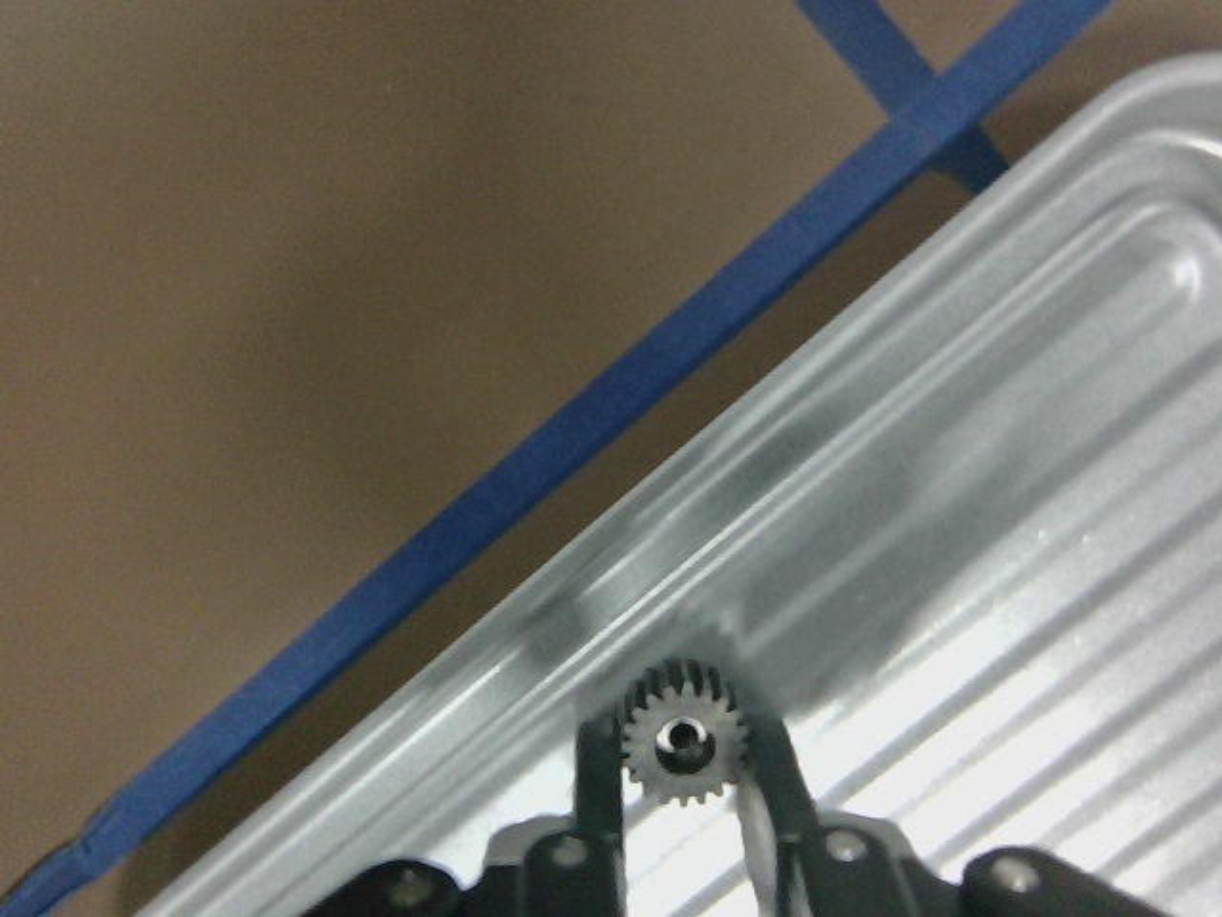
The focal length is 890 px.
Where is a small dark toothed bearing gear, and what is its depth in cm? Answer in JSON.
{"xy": [680, 725], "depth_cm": 15.4}
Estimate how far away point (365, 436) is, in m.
0.157
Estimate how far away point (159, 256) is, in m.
0.157
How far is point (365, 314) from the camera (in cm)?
15.5
